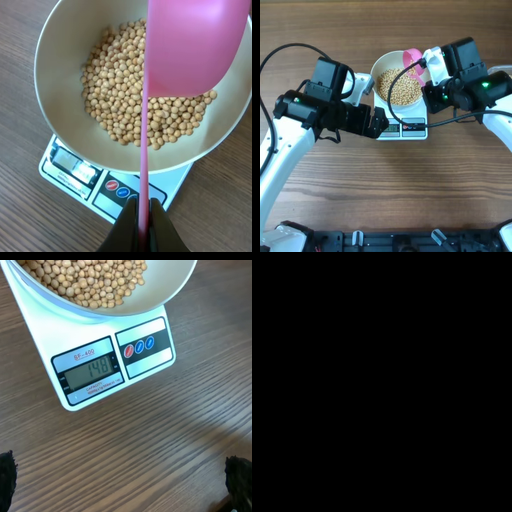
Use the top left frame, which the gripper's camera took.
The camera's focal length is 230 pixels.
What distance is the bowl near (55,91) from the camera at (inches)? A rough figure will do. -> 8 in
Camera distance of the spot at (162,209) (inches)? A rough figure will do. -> 3 in
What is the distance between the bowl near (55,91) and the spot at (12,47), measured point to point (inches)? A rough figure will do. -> 7 in
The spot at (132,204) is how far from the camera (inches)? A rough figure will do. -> 3 in
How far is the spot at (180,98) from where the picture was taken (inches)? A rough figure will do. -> 8 in
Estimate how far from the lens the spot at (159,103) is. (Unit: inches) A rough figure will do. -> 8 in
